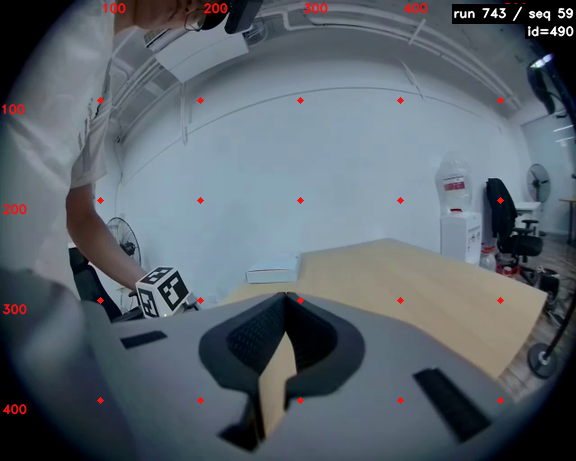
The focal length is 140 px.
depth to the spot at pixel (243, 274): 44.0 inches.
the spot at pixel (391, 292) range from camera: 13.2 inches.
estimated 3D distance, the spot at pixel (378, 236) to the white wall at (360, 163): 23.2 inches.
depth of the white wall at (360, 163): 37.0 inches.
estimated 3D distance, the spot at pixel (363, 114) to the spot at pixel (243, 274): 68.6 inches.
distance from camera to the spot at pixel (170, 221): 46.9 inches.
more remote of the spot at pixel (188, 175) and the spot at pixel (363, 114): The spot at pixel (188, 175).
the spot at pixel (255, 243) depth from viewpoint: 42.7 inches.
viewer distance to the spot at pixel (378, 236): 37.9 inches.
